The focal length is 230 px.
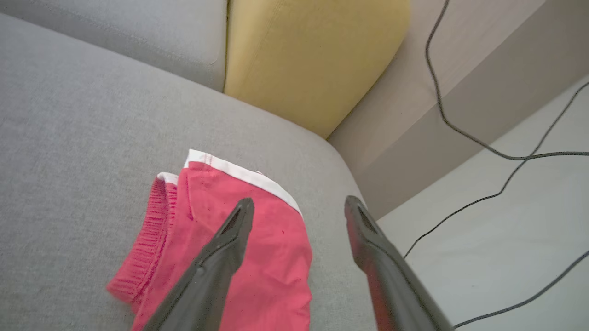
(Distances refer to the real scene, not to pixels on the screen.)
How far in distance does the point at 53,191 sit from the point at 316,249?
263mm

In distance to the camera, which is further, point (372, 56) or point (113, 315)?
point (372, 56)

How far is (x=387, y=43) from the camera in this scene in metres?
0.473

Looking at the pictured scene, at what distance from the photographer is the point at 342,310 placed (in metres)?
0.256

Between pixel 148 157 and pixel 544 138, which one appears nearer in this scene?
pixel 148 157

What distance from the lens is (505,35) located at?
0.352 metres

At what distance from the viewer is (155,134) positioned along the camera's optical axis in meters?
0.270

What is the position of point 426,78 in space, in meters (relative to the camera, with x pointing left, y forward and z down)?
(-0.270, 0.459, -0.217)

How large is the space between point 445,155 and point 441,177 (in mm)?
84

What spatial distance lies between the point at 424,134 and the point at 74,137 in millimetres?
559

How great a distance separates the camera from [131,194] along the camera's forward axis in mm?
209

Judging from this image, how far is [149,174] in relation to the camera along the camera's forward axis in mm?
231

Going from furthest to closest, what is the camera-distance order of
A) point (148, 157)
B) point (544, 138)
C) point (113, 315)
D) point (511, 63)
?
1. point (544, 138)
2. point (511, 63)
3. point (148, 157)
4. point (113, 315)

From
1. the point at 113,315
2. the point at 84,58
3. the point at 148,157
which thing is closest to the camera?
the point at 113,315

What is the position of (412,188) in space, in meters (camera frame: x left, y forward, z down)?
(-0.308, 0.593, 0.011)

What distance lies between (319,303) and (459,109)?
17.50 inches

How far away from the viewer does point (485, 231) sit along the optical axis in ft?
1.633

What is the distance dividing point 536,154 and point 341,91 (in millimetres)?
428

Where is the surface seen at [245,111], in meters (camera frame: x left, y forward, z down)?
(0.091, 0.416, -0.134)

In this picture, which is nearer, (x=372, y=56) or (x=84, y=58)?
(x=84, y=58)

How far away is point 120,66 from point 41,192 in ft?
0.771

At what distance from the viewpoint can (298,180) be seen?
363mm

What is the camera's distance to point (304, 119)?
581 mm
